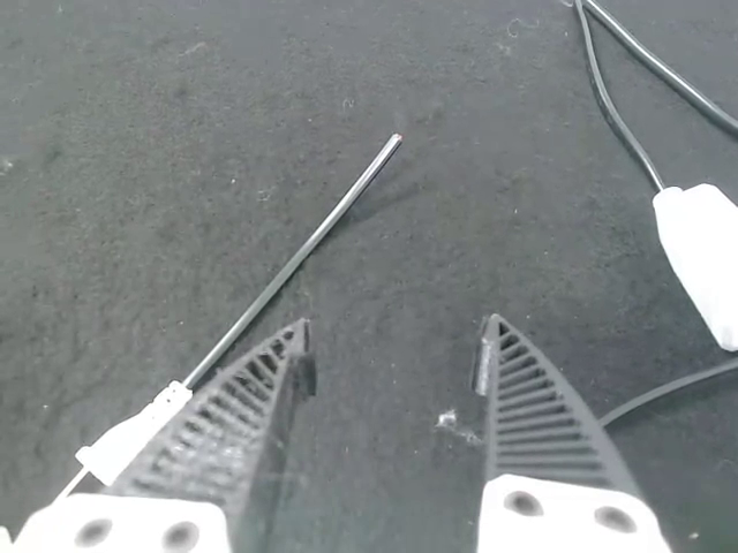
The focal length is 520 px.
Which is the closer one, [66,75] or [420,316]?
[420,316]

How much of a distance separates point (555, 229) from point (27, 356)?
21.3 cm

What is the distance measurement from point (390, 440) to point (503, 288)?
6.8 cm

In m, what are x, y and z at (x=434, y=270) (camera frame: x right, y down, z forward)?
(0.028, 0.000, 0.201)

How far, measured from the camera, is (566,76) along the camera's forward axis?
236mm

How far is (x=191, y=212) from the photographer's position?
9.12 inches

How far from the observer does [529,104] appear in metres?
0.232

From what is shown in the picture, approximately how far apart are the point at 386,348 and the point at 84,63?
24.2 centimetres

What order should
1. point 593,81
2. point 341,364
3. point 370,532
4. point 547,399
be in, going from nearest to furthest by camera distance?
point 547,399 → point 370,532 → point 341,364 → point 593,81

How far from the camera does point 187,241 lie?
22.4 centimetres

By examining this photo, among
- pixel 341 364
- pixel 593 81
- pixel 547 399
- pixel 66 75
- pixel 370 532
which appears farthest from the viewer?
pixel 66 75

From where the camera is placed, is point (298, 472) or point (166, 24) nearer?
point (298, 472)

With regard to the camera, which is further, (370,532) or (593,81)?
(593,81)

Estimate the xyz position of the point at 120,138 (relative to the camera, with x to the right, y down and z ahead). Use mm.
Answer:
(-120, -65, 260)

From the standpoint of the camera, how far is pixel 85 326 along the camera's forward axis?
21.2 centimetres

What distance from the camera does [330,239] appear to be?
0.214 m

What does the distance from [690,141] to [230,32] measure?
0.232 m

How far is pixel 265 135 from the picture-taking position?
248 millimetres

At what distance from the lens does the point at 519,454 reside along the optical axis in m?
0.089

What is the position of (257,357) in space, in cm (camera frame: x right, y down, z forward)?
(-2.2, 1.9, 11.2)

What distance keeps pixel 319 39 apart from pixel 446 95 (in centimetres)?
7.9

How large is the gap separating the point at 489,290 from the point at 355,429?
6.9cm

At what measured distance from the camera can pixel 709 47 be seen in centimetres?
23.2
